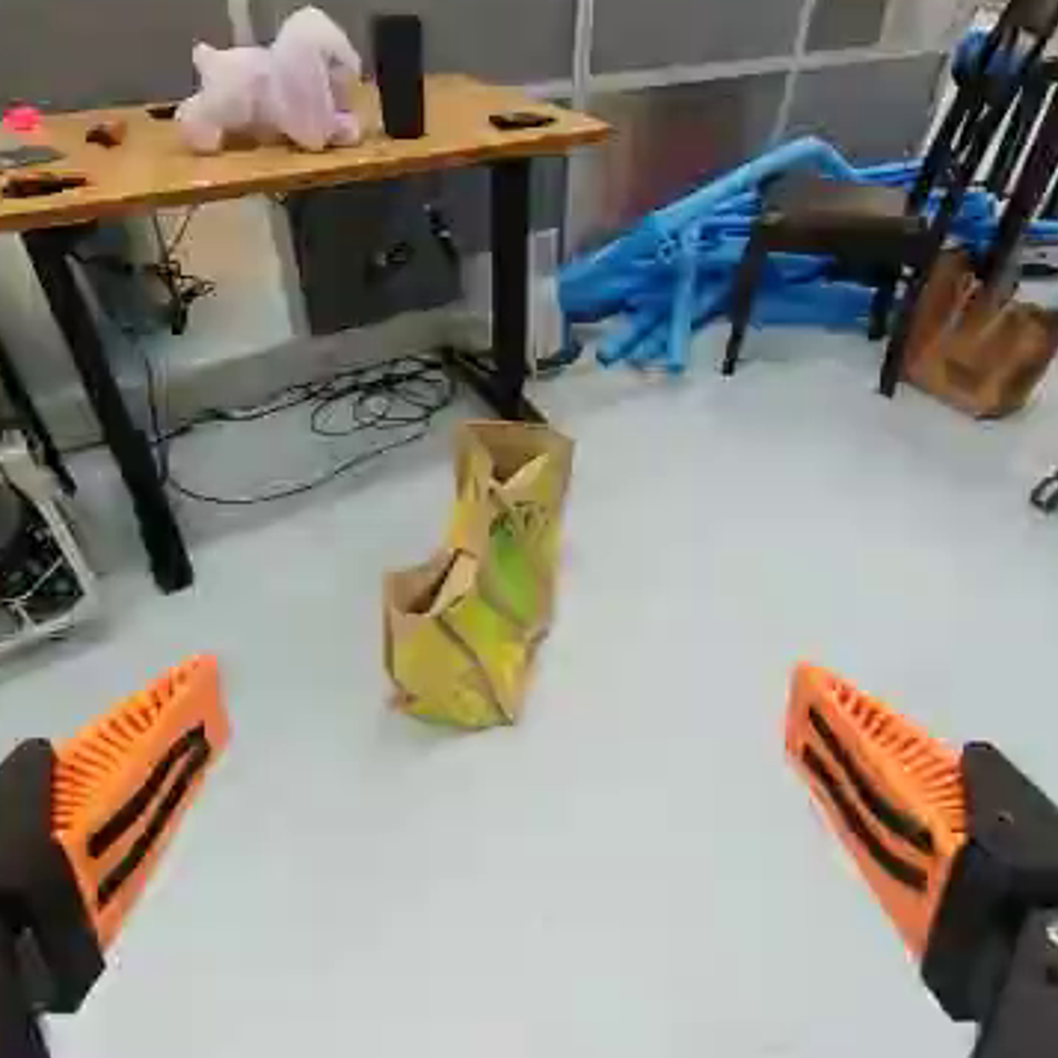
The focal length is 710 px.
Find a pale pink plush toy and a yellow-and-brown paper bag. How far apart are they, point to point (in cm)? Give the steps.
Pale pink plush toy: at (274, 90), depth ≈ 107.2 cm
Yellow-and-brown paper bag: at (484, 585), depth ≈ 107.7 cm
Offset across the image ≈ 81.5 cm
Depth offset = 107.7 - 107.2 = 0.5 cm
Total distance = sqrt(offset across the image^2 + depth offset^2) = sqrt(81.5^2 + 0.5^2) = 81.5 cm
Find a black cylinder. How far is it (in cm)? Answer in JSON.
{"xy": [398, 78], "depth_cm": 111.9}
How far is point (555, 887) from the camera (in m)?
0.944
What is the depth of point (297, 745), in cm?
110.9
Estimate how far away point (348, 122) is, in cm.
113.1
